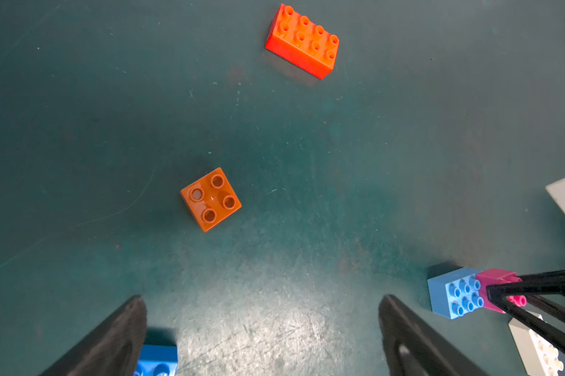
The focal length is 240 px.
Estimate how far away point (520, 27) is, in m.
0.38
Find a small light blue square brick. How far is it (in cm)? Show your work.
Pixel: (454, 287)
Opposite edges: (430, 297), (480, 289)
Apparent size = sqrt((480 - 430)**2 + (297 - 289)**2) = 51 px
True size ~ 5.0 cm
Distance from the camera = focal length * true size / apparent size = 240 * 5.0 / 51 = 23.5 cm
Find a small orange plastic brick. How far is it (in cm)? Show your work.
Pixel: (299, 40)
Opposite edges: (272, 23), (335, 59)
Apparent size = sqrt((335 - 272)**2 + (59 - 23)**2) = 73 px
True size ~ 6.4 cm
Distance from the camera = focal length * true size / apparent size = 240 * 6.4 / 73 = 21.0 cm
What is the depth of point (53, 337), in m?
0.14
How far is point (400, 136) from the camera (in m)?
0.26
